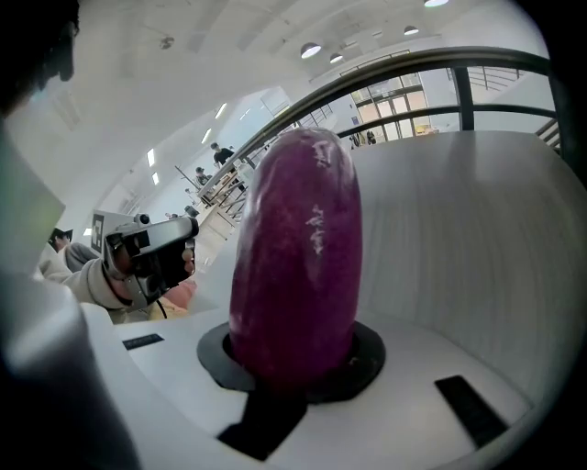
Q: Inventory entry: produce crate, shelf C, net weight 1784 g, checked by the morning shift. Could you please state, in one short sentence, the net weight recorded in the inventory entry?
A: The recorded net weight is 1784 g.
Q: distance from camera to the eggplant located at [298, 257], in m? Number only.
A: 0.052
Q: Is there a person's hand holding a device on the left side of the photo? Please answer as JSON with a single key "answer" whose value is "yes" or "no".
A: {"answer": "yes"}
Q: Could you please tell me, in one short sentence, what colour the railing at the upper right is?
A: The railing is black.
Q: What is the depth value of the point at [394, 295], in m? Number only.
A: 0.139
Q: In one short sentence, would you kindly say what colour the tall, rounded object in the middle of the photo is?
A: It is purple.
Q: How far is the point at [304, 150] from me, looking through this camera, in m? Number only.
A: 0.060
